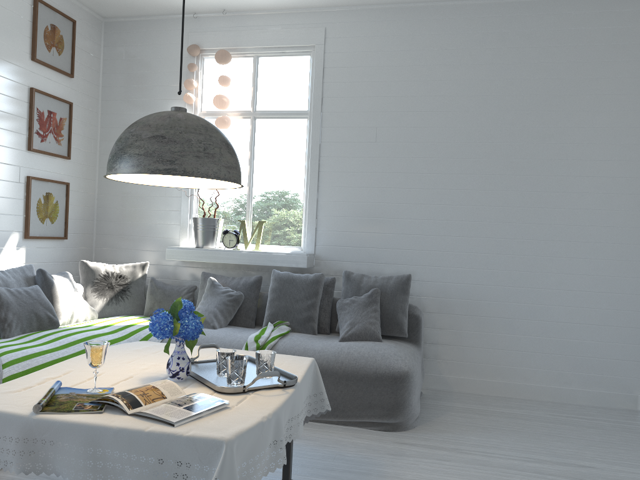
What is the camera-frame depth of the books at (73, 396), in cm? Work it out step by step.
Edge pixels: (33, 405), (105, 405)
True size parallel to the image plane ≈ 26.8 cm
Size in pixels = 105 − 33 = 72 px
Focal length ≈ 550 px
Depth = focal length × true size / size in pixels = 550 × 26.8 / 72 = 204.7 cm
